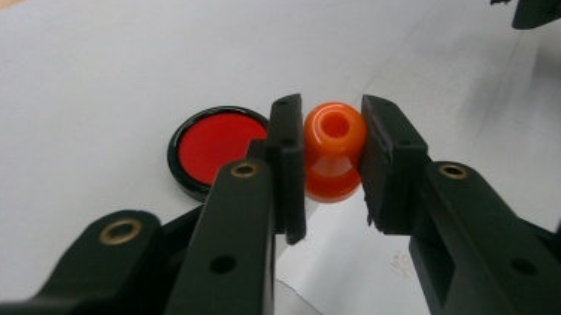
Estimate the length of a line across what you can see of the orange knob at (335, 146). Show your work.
Real span ~ 3.0 cm
Opposite edges: (335, 103), (335, 200)
Apparent span = 200 - 103 = 97 px
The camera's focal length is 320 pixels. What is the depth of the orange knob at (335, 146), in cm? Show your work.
Distance = focal length * real span / apparent span = 320 * 3.0 / 97 = 9.9 cm
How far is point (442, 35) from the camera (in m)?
0.318
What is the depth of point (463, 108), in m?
0.256
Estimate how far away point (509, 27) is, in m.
0.339
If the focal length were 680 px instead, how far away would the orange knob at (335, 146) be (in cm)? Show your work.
Distance = focal length * real span / apparent span = 680 * 3.0 / 97 = 21.0 cm
